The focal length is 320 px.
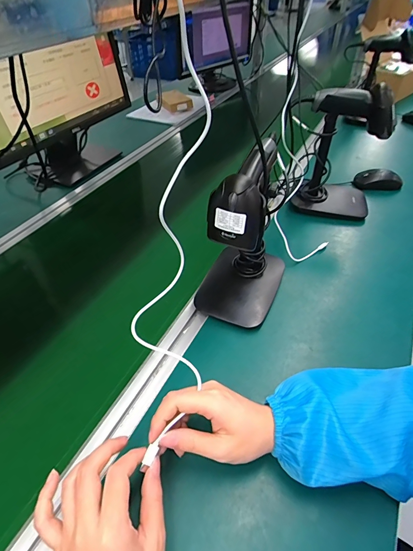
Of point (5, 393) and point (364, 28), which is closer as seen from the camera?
point (5, 393)

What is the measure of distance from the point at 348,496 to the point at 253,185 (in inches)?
14.20

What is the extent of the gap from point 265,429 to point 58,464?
0.308 meters

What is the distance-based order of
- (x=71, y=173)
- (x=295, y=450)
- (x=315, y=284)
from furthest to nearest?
(x=71, y=173)
(x=315, y=284)
(x=295, y=450)

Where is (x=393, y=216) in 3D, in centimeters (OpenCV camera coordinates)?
(42.1, -13.2, 72.7)

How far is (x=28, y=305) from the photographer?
833 mm

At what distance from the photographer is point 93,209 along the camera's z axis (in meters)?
0.855

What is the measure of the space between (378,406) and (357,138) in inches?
38.38

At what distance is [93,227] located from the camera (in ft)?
2.879

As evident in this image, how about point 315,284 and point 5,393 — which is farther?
point 315,284

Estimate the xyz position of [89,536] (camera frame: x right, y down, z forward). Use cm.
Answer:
(-9.3, 20.8, 25.8)

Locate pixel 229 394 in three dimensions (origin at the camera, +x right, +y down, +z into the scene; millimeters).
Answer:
(25, 127, 344)

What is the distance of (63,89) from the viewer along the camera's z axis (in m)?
0.824

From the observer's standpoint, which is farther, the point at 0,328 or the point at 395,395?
the point at 0,328

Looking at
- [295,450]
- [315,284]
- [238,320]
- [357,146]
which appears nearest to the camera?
[295,450]

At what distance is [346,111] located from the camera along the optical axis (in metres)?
0.625

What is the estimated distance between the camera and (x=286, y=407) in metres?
0.357

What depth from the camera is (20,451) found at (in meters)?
0.439

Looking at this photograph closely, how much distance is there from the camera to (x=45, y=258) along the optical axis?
2.926 ft

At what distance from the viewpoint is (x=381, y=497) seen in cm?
34.5

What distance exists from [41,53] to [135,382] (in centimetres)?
78.5

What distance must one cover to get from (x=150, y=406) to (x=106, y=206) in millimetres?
599

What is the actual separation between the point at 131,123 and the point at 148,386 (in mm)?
1112
